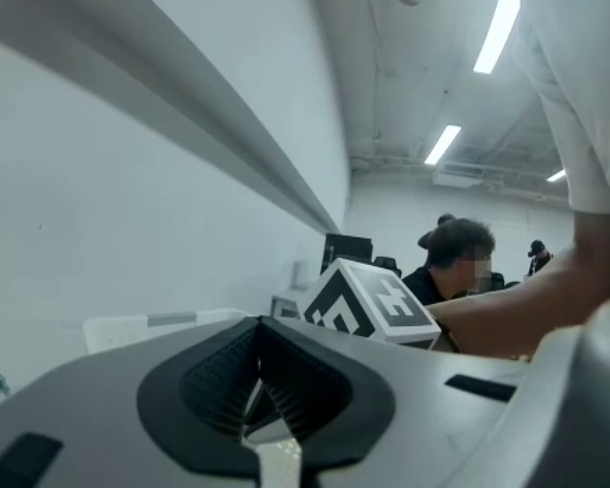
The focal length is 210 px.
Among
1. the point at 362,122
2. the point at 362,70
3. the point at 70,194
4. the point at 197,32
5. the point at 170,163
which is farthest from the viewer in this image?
the point at 362,122

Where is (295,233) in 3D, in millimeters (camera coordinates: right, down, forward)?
(-72, -84, 1736)

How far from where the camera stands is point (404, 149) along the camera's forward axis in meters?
4.12

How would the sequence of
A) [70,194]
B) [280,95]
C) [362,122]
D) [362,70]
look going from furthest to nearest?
[362,122], [362,70], [280,95], [70,194]

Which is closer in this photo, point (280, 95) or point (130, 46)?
point (130, 46)

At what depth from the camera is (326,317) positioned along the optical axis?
14.1 centimetres

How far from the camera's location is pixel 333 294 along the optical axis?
0.463 ft

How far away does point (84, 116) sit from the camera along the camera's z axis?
0.708 ft

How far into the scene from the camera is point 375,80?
237.2cm

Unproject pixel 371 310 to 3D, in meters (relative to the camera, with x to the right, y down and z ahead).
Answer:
(0.036, 0.035, 0.113)

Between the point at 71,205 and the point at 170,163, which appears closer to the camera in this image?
the point at 71,205

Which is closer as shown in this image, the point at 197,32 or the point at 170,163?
the point at 197,32

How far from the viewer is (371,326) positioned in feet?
0.36

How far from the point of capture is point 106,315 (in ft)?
1.13

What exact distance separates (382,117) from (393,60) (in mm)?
1203

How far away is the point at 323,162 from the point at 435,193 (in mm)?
4352

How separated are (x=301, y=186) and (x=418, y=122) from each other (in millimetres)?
3226

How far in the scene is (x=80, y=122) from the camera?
0.21m

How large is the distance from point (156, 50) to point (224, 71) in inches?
6.69

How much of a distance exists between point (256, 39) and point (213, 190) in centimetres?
53.5

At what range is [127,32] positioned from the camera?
0.20 meters

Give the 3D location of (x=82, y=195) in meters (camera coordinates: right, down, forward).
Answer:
(-0.421, -0.078, 0.260)

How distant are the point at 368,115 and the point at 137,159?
370.4 cm
